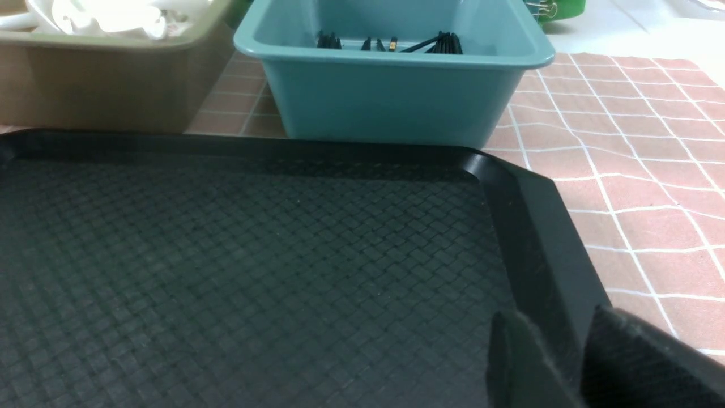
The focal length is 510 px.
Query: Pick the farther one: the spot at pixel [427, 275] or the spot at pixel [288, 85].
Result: The spot at pixel [288, 85]
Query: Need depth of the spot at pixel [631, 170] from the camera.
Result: Approx. 442 millimetres
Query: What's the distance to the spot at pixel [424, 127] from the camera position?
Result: Approx. 424 millimetres
